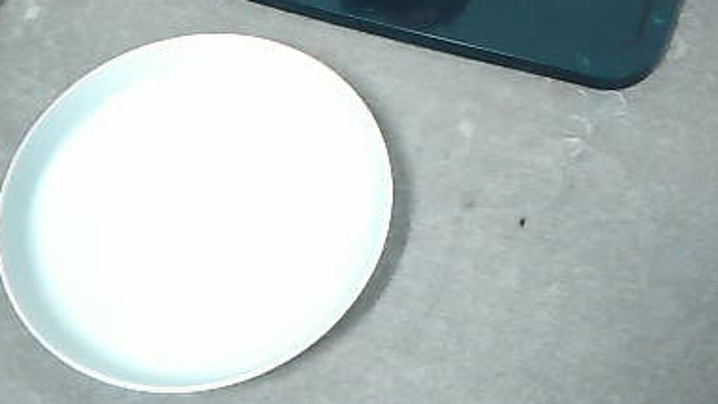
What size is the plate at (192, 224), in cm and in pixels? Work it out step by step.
Real span ≈ 18.6 cm
Opposite edges: (14, 303), (375, 123)
Span in the image = √((375 - 14)² + (303 - 123)²) = 403 px
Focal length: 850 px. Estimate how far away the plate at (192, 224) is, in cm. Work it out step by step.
Distance = focal length × real span / span in the image = 850 × 18.6 / 403 = 39.2 cm
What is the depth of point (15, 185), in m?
0.41
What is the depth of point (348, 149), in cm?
40.0
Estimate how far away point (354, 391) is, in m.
0.36
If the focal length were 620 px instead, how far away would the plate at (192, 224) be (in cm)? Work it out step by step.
Distance = focal length × real span / span in the image = 620 × 18.6 / 403 = 28.6 cm
